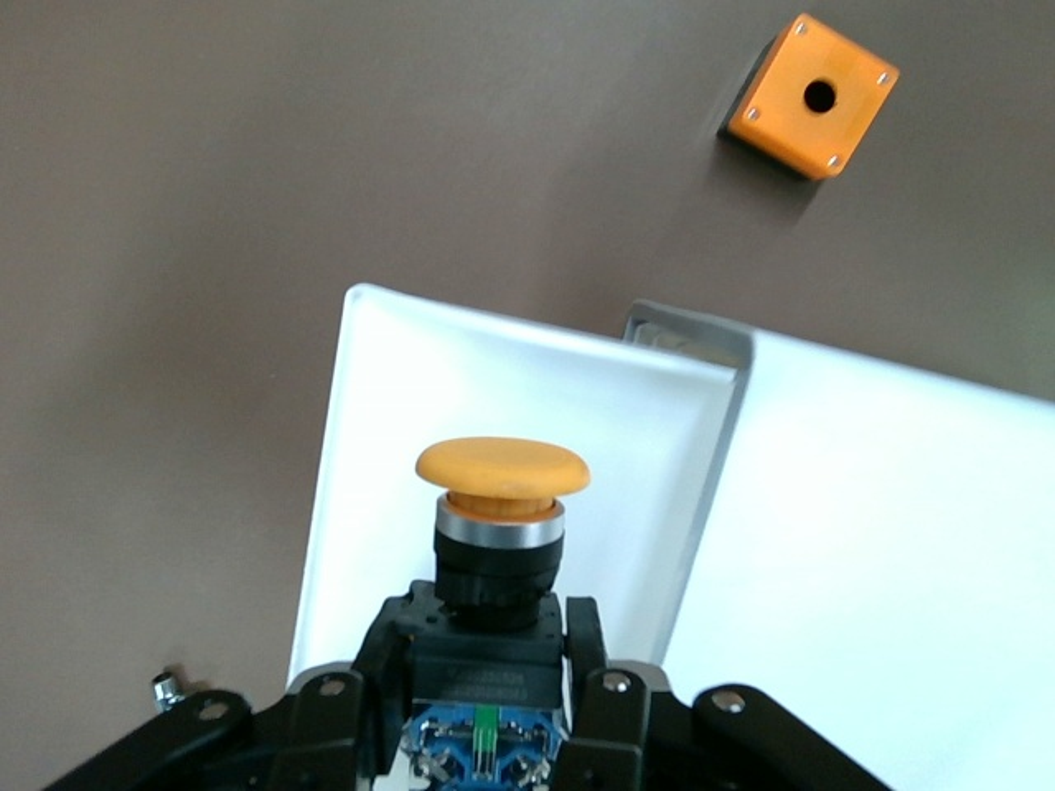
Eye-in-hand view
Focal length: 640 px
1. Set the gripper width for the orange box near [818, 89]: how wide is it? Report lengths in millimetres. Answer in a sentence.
From the image, the width of the orange box near [818, 89] is estimated at 83 millimetres.
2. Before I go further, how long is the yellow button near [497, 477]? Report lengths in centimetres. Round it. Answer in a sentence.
Taking its longest dimension, the yellow button near [497, 477] measures about 4 centimetres.
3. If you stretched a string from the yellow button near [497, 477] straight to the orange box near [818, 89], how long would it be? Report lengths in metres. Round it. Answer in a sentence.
The direct distance between the yellow button near [497, 477] and the orange box near [818, 89] works out to 0.40 metres.
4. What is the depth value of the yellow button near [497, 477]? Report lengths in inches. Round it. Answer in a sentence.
In camera coordinates, the yellow button near [497, 477] has a depth of 6 inches.
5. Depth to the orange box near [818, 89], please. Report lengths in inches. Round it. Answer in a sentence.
From the viewpoint of this photo, the orange box near [818, 89] is 16 inches away.
